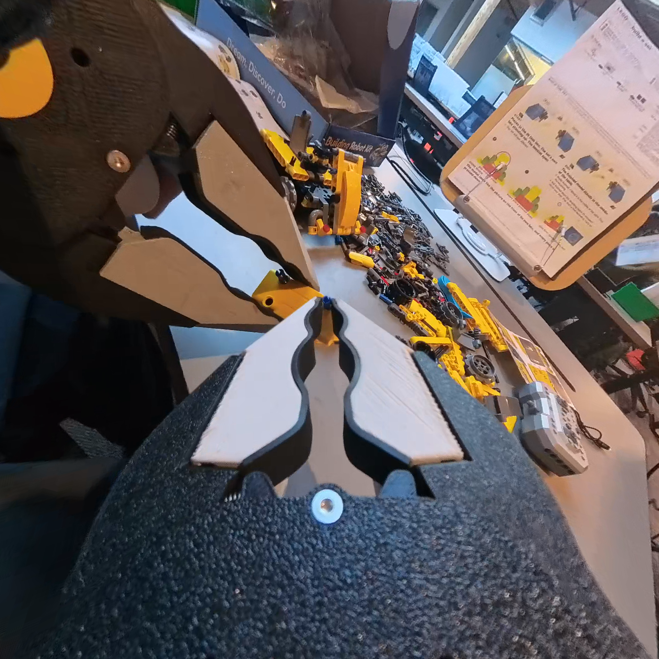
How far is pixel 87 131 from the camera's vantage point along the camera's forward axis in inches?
3.04

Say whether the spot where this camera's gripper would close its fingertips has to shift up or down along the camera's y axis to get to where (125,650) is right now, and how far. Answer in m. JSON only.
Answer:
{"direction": "down", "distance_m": 0.057}

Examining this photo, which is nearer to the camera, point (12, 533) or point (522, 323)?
point (12, 533)

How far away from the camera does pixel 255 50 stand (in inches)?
16.15

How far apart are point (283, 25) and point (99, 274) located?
60.4 cm

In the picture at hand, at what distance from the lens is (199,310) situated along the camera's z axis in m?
0.122

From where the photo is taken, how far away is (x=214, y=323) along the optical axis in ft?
0.427

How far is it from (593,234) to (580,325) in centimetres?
149.3

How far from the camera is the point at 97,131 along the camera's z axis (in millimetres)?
79

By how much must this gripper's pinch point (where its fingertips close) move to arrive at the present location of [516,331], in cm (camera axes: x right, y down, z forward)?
(33.7, 1.7, 34.6)

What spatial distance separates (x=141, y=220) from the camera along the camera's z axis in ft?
0.656

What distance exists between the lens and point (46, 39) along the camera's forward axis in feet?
0.219

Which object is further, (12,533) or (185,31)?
(185,31)

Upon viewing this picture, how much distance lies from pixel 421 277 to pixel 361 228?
121 millimetres

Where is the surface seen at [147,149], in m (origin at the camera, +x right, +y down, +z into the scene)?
(-0.058, -0.057, 0.087)

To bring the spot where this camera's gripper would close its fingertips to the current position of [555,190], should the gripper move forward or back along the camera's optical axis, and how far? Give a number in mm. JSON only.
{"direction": "forward", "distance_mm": 366}

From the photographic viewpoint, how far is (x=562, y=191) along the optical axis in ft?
1.696

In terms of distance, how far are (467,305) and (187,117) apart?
1.273 ft

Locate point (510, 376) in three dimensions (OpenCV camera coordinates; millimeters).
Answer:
(249, 64, 381)

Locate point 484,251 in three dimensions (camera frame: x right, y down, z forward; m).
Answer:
(0.374, -0.188, 0.666)

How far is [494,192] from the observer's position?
531 millimetres

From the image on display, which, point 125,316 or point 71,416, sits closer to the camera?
point 125,316

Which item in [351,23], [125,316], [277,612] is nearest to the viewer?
[277,612]

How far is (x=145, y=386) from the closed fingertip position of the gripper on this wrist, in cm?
32.9

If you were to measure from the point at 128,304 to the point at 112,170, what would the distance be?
44 mm

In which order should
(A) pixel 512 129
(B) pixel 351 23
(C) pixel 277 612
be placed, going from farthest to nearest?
1. (A) pixel 512 129
2. (B) pixel 351 23
3. (C) pixel 277 612

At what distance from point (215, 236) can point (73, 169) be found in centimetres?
15.9
